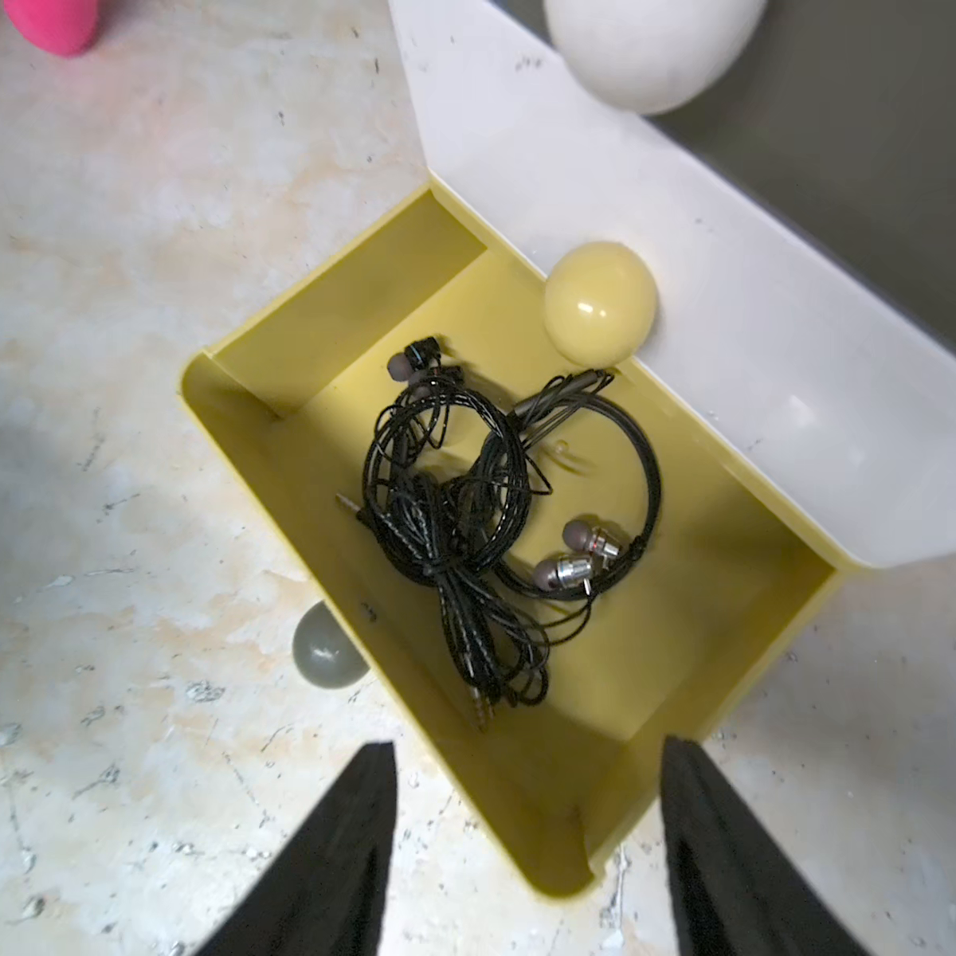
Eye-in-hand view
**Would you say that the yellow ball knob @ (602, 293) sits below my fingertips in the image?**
No.

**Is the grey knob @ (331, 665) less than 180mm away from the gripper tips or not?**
Yes.

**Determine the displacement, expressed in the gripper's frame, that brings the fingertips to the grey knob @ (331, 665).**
Left: 60mm, down: 43mm and forward: 65mm.

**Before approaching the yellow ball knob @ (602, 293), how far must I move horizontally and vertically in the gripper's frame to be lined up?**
Right: 19mm and up: 66mm.

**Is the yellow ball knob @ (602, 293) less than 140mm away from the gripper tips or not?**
Yes.

